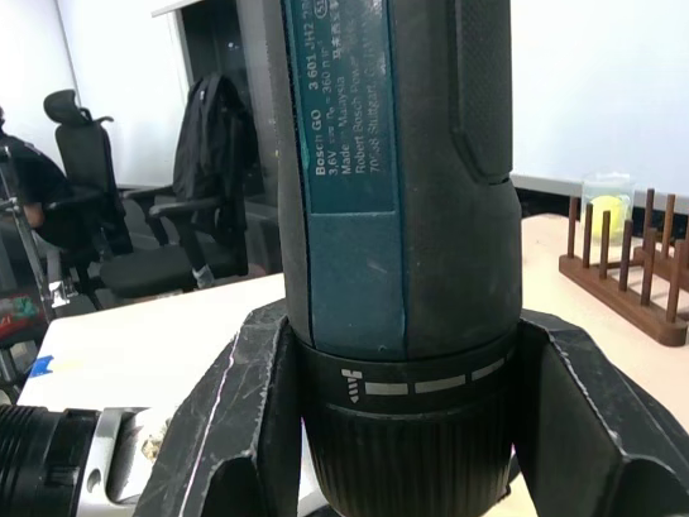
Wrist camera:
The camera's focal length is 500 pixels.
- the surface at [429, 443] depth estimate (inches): 2.9
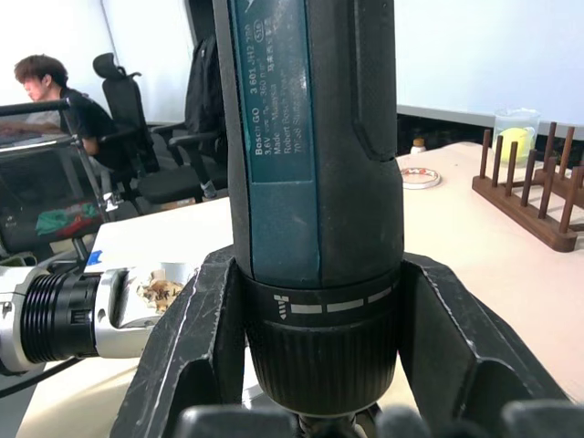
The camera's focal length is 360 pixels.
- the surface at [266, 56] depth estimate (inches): 2.6
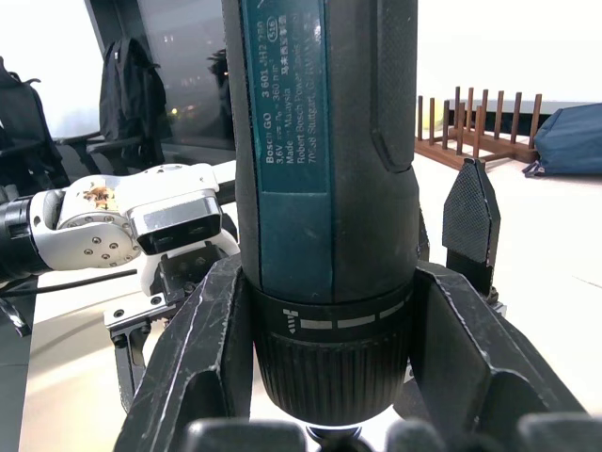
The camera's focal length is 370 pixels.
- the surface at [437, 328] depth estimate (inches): 2.8
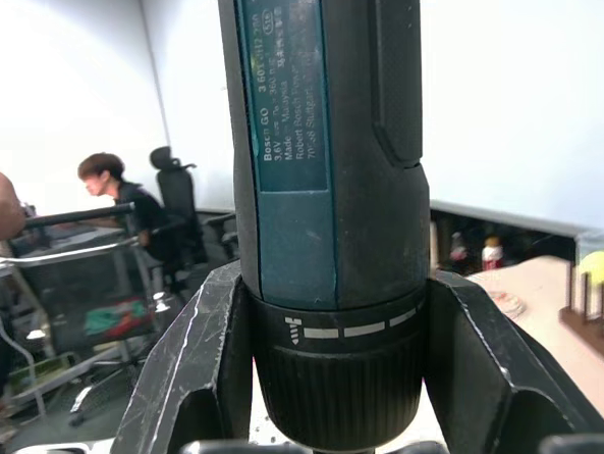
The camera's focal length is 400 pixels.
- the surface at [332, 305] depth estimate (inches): 2.8
